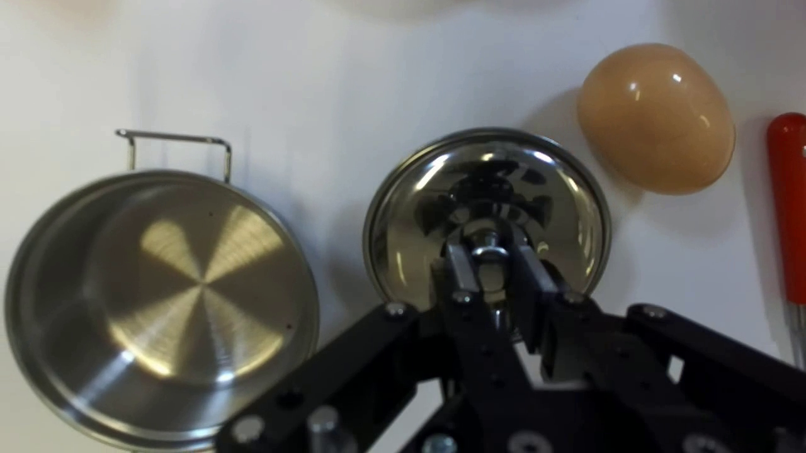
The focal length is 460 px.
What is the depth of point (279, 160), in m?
0.18
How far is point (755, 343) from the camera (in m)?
0.22
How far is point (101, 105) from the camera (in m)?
0.17
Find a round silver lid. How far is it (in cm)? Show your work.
Position in the image: (405, 214)
Opposite edges: (363, 228), (606, 203)
Size in the image = sqrt((606 - 363)**2 + (228 - 203)**2) = 244 px
True size ~ 9.2 cm
Depth = focal length * true size / size in the image = 460 * 9.2 / 244 = 17.3 cm
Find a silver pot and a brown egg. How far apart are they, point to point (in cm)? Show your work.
Silver pot: at (47, 372), depth ~ 15.4 cm
Brown egg: at (657, 120), depth ~ 15.7 cm
Difference in the image plane ~ 22.1 cm
Depth difference = 15.7 - 15.4 = 0.3 cm
Straight-line distance = sqrt(difference in the image plane**2 + depth difference**2) = sqrt(22.1**2 + 0.3**2) = 22.1 cm
